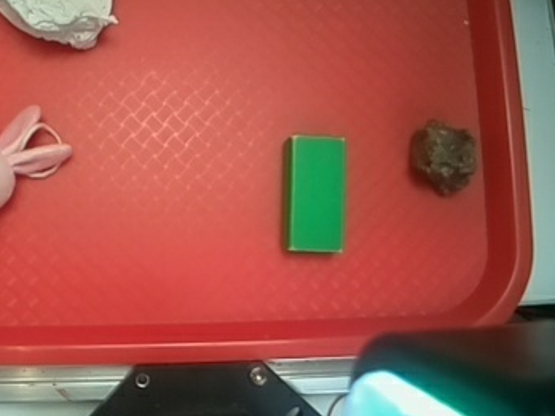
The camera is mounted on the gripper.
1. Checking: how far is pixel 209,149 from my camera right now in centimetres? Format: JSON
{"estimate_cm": 29.3}
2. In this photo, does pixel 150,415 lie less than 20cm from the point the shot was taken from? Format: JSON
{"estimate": false}
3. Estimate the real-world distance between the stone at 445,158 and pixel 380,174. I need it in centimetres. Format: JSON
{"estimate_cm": 3.5}
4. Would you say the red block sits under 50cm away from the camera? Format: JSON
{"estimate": null}
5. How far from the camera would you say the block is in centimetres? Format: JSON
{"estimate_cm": 29.1}
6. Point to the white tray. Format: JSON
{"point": null}
